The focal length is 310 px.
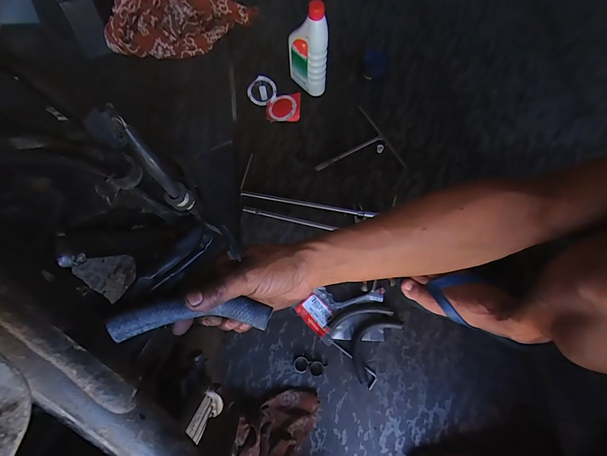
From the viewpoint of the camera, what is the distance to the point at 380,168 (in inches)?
25.75

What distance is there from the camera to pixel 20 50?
44.4 centimetres

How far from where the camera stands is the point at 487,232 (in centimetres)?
31.3

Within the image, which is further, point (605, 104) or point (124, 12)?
point (605, 104)

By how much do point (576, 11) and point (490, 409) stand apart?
3.123 ft

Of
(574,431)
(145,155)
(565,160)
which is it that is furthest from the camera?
(565,160)

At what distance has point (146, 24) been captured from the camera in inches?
15.29

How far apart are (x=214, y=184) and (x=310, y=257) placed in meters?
0.114

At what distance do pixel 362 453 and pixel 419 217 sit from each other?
418mm

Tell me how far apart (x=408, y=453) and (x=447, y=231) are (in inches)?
15.84

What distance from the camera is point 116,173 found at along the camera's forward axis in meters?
0.183

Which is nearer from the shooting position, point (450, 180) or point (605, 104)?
point (450, 180)

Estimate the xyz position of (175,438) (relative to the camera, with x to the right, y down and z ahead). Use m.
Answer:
(-0.046, 0.075, 0.111)

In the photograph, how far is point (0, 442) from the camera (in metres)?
0.063

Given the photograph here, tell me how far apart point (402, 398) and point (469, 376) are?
12.3cm

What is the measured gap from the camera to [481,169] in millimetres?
665

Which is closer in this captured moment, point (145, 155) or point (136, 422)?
point (136, 422)

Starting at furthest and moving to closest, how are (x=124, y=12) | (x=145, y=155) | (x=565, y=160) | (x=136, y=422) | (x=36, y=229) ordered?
1. (x=565, y=160)
2. (x=124, y=12)
3. (x=145, y=155)
4. (x=36, y=229)
5. (x=136, y=422)

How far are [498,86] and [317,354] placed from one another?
721mm

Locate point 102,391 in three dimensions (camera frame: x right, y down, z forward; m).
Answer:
(-0.063, 0.051, 0.096)

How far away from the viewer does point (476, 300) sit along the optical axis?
50.5 cm

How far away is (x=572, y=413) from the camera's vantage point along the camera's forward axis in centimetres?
52.3

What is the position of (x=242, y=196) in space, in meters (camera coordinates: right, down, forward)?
(-0.128, -0.066, 0.650)
